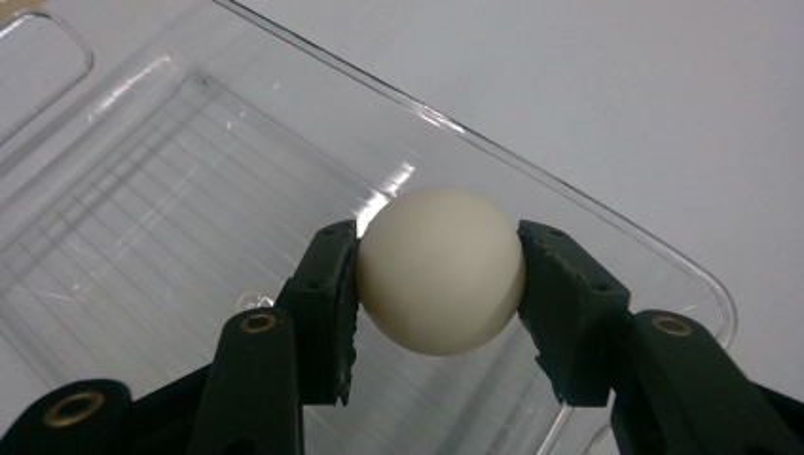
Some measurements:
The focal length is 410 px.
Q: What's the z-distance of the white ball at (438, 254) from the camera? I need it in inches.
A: Around 3.3 in.
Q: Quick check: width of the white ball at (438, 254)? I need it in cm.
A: Somewhere near 3.7 cm.
